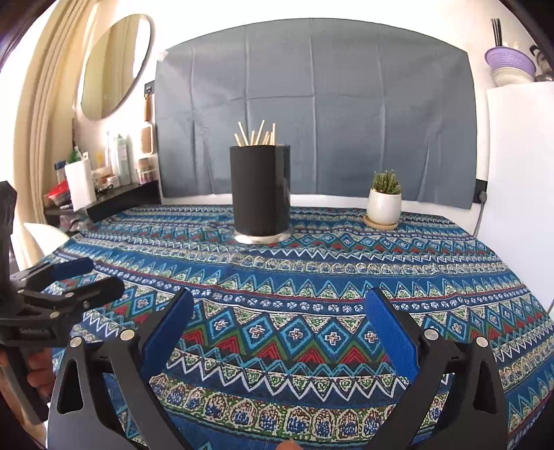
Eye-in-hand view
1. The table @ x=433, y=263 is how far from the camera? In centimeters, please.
Around 26.8 cm.
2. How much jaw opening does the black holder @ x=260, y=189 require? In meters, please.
Around 0.098 m.
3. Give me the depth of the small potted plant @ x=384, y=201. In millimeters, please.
Around 391 mm.
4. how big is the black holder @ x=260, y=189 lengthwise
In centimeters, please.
Around 16.2 cm.
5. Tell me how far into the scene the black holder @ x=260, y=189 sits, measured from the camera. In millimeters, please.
Around 336 mm.
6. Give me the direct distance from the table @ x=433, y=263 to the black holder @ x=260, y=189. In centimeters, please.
Around 30.7 cm.
